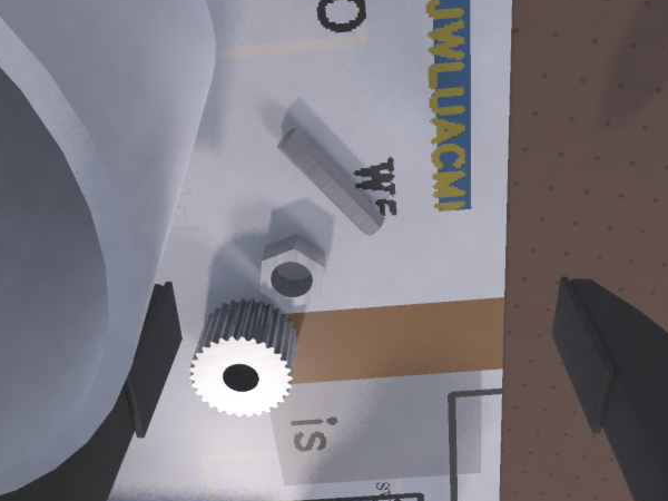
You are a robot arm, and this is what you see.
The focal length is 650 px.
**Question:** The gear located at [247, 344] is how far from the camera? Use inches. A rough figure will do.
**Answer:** 7

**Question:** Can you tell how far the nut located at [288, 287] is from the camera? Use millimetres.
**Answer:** 176

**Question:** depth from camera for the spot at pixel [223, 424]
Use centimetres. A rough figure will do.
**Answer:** 21

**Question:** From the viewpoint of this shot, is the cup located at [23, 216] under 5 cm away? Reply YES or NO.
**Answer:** NO

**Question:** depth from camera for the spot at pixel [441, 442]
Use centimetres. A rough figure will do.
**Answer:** 21

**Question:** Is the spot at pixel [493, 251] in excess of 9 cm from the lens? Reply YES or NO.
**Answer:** YES

